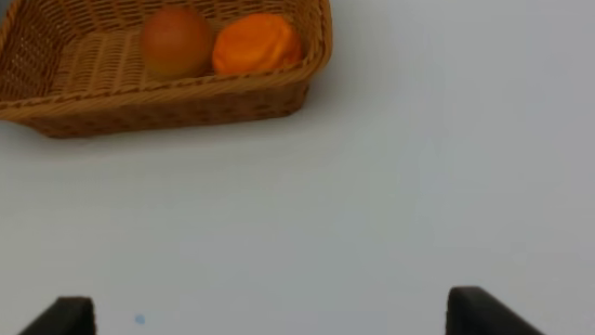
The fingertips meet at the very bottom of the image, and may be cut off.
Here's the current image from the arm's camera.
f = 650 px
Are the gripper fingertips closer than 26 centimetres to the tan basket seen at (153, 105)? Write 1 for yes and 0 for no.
0
